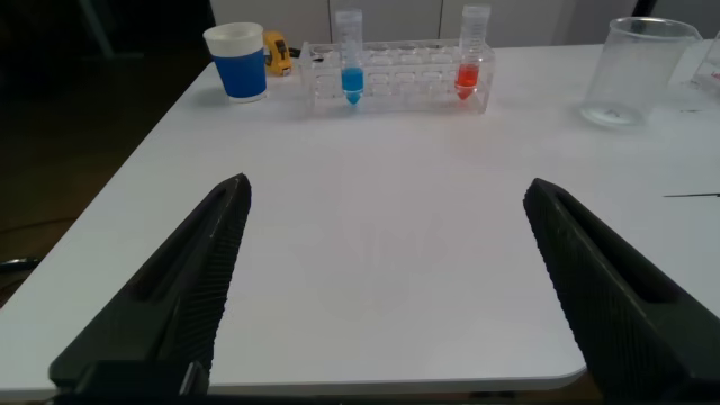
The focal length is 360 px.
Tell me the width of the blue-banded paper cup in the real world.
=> I'd say 6.3 cm.
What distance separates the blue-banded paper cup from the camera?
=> About 45.9 cm.
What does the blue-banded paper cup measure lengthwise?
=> Approximately 10.6 cm.
